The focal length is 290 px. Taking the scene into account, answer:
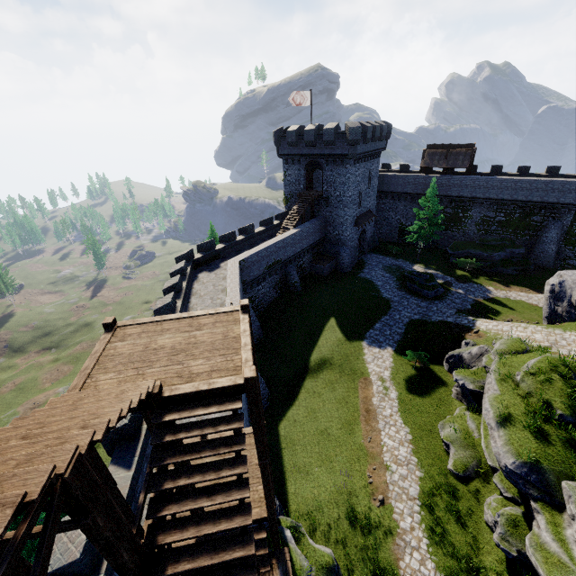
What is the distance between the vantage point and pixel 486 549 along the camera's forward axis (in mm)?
12648

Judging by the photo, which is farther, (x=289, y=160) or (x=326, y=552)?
(x=289, y=160)

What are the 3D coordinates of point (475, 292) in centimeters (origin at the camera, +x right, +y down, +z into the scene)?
(2091, 45, 3209)

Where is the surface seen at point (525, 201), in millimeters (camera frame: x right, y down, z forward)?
(29747, -10894, 36125)

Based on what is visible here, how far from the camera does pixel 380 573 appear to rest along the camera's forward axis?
12734mm

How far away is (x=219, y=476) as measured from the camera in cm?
531

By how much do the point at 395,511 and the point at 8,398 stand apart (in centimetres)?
6529

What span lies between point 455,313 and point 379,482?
17277mm

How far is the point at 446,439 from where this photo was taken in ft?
54.7

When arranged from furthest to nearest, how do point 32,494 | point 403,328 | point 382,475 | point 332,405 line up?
point 403,328
point 332,405
point 382,475
point 32,494

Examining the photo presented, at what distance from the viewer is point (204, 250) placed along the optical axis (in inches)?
1115

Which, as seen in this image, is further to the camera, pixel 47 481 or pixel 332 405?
pixel 332 405

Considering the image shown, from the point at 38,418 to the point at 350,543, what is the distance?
51.0 feet

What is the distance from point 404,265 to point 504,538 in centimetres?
3077

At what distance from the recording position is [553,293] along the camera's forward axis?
22641 millimetres

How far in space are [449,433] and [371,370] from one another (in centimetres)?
685

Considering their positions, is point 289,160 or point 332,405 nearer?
point 332,405

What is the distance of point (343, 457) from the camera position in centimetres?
1773

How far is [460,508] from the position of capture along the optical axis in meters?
14.2

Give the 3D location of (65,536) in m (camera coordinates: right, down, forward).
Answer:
(-6.15, 6.88, 7.96)

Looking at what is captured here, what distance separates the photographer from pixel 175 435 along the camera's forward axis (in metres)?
5.65

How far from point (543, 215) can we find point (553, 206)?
1315 millimetres

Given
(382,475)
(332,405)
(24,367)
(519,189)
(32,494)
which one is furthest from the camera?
(24,367)
